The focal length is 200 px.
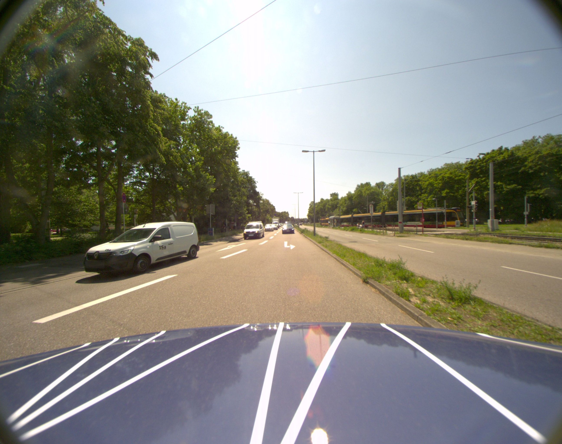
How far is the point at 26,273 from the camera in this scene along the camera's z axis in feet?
24.6

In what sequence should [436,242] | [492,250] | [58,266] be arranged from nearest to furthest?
1. [58,266]
2. [492,250]
3. [436,242]

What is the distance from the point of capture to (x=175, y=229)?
885 cm

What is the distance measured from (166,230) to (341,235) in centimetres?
1905

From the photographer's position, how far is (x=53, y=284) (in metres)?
6.25

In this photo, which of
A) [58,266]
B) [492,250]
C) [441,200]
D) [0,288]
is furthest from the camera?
[441,200]

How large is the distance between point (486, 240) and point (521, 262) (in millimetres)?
6706

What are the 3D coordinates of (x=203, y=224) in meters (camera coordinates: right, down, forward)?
(-11.86, 0.09, 29.85)

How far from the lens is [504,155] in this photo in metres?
39.4

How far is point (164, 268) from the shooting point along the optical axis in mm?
8033

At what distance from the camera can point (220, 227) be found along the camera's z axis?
127ft

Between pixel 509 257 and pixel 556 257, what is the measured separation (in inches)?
66.5

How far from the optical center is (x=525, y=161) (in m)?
38.1

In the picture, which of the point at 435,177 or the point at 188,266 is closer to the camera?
the point at 188,266

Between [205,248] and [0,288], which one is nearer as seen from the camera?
[0,288]

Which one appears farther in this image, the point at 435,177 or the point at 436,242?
the point at 435,177

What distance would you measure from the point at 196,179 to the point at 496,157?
5847 centimetres

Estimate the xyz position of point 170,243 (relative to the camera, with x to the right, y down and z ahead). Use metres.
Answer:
(-4.57, 0.77, 8.07)

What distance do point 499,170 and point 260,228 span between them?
50743 millimetres

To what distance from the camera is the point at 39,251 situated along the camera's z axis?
10.0 m

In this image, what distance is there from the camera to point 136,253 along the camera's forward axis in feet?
21.5

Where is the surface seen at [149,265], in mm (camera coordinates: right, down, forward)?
(-4725, 1487, 7037)

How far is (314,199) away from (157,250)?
1512 centimetres
